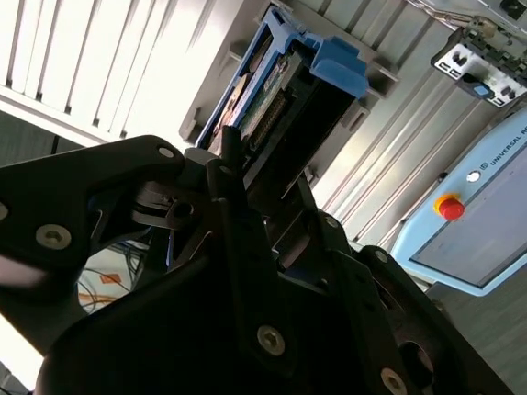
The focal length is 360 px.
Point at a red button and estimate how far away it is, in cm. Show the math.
Pixel: (452, 208)
Edge pixels: (443, 201), (459, 217)
Span in pixels = √((459 − 443)² + (217 − 201)²) = 23 px
True span ≈ 3.1 cm
Depth = focal length × true span ÷ span in pixels = 360 × 3.1 ÷ 23 = 48.5 cm
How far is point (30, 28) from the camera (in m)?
0.439
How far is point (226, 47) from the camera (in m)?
0.440
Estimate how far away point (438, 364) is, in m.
0.095
